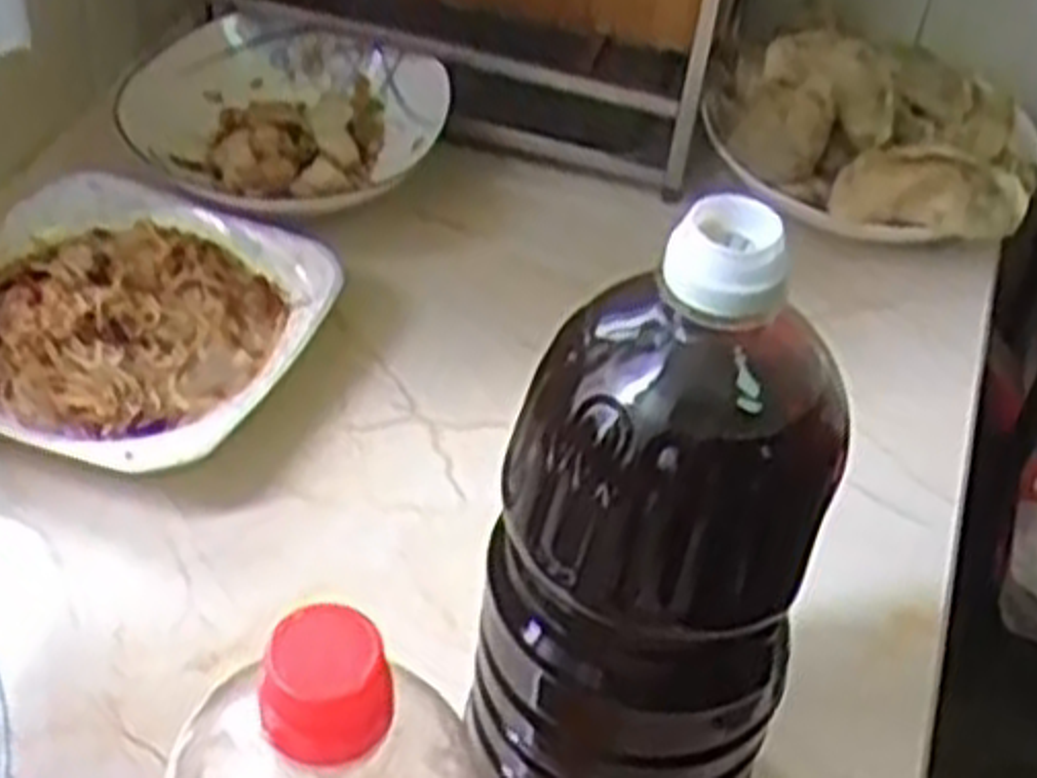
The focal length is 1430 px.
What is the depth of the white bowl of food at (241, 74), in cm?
85.2
